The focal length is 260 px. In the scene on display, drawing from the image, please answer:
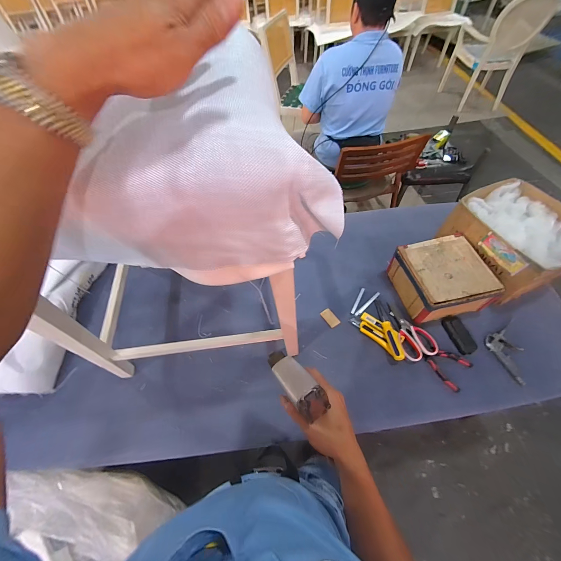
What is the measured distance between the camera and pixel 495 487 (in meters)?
1.14

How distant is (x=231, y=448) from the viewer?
0.69 metres

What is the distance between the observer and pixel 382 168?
1.46 metres

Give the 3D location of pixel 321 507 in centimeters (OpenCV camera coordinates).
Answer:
(7.1, 38.8, 44.0)

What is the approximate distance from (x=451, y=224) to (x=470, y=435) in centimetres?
114.4

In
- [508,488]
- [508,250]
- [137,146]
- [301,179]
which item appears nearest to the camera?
[137,146]

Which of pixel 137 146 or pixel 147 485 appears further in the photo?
pixel 147 485

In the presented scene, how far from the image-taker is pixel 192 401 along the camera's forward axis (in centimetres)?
73.6

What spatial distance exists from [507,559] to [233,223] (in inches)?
68.28

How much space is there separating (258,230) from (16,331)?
226 millimetres

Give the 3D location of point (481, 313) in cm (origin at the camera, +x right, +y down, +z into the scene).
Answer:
(62.5, 10.4, 80.3)

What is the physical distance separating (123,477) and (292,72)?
2831mm

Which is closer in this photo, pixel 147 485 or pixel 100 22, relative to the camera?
pixel 100 22

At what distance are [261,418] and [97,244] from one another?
1.976ft

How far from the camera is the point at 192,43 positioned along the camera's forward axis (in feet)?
0.64

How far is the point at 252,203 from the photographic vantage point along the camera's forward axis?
270 millimetres

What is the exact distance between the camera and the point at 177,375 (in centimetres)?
75.5

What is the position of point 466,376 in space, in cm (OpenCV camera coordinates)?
(50.7, 26.0, 70.2)

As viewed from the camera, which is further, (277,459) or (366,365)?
(366,365)

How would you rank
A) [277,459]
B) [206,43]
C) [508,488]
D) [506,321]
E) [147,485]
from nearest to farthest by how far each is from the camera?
[206,43] < [277,459] < [506,321] < [147,485] < [508,488]

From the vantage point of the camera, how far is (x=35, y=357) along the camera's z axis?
72.6cm

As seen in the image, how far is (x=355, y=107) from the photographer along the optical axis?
134.3 cm

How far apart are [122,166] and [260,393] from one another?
0.65 m
